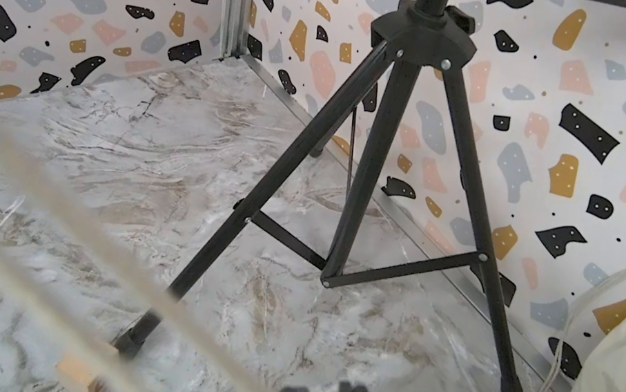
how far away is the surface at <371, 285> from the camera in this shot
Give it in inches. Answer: Depth: 19.2 inches.
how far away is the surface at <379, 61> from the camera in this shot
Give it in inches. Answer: Depth: 10.9 inches.
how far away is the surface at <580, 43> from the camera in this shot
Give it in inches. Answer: Depth: 14.9 inches.
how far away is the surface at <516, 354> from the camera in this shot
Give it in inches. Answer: Depth: 18.5 inches.
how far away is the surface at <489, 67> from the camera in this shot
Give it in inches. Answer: Depth: 17.7 inches.
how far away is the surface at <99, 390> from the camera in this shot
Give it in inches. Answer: Depth: 14.4 inches.
